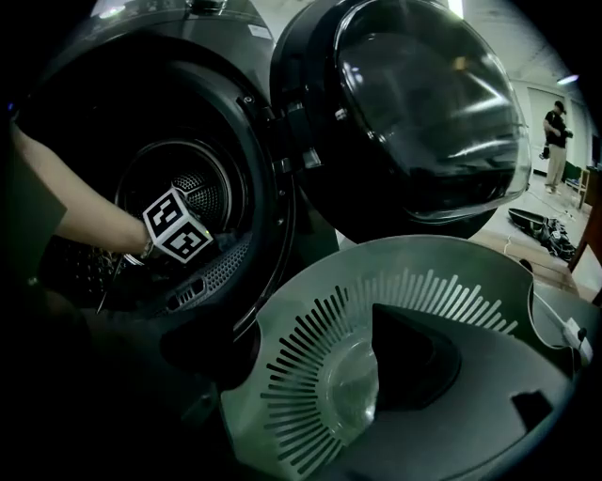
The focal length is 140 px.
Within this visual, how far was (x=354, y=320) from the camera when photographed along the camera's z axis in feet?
0.93

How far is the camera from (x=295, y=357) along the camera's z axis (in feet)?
0.64

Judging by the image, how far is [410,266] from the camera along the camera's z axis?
0.627ft

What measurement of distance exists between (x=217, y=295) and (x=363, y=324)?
1.043ft

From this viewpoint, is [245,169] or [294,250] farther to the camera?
[294,250]

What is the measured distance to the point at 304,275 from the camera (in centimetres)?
19.1

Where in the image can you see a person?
(557, 142)

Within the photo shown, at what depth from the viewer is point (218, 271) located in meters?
0.20

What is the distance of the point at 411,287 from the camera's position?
0.680 feet

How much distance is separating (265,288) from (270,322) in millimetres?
66

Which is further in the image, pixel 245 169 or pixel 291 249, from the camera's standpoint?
pixel 291 249

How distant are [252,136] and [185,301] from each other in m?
0.26

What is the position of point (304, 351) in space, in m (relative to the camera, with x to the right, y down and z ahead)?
(0.006, 0.204, 0.214)

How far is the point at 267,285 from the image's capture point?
0.23 metres

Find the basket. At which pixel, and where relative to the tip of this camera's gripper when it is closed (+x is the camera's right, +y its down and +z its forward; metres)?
[423, 255], offset (0.189, -0.028, 0.065)

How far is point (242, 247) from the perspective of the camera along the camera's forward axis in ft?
0.72

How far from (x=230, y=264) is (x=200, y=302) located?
0.249ft

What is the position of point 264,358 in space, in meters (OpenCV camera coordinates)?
(-0.047, 0.157, 0.149)
